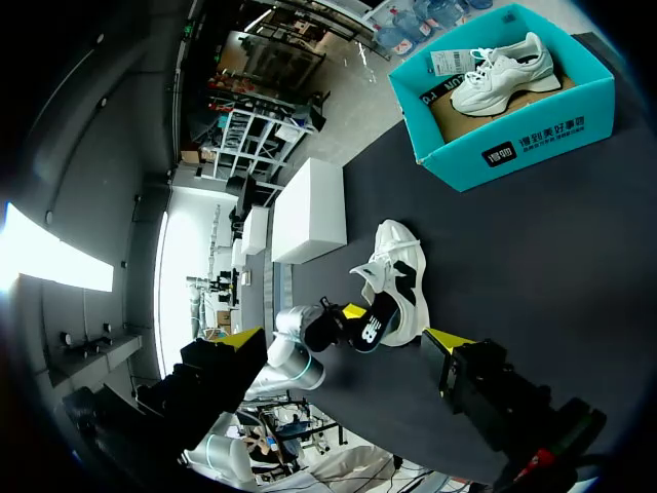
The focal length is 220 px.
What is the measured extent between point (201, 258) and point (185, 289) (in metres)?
0.752

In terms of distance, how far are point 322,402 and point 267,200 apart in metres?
3.996

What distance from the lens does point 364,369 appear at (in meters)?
0.571

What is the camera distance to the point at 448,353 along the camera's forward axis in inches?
3.03

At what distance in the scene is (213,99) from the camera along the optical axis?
2.109m

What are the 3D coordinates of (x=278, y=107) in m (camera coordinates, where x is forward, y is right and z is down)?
(2.683, -1.015, -2.259)

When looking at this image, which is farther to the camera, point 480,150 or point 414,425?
point 414,425

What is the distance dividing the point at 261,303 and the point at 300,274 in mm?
811

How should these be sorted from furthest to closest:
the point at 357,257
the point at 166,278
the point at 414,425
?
the point at 166,278, the point at 357,257, the point at 414,425

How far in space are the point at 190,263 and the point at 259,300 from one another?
10.599 feet

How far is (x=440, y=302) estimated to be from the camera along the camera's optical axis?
1.353 ft

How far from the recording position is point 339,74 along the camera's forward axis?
8.763 ft

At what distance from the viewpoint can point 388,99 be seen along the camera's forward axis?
171.3cm

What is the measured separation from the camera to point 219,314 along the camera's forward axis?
3.675 meters

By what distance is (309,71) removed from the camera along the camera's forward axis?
3454 millimetres

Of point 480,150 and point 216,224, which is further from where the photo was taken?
point 216,224

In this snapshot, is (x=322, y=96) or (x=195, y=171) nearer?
(x=322, y=96)

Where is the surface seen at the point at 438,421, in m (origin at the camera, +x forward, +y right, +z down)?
(0.344, 0.216, 0.384)

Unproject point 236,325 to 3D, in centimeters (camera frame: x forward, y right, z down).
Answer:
(374.5, -213.8, 143.3)

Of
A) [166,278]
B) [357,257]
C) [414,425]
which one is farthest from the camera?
[166,278]

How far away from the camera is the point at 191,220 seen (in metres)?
3.829

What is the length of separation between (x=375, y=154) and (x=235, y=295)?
3.618 meters

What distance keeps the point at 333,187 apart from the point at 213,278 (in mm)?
3754
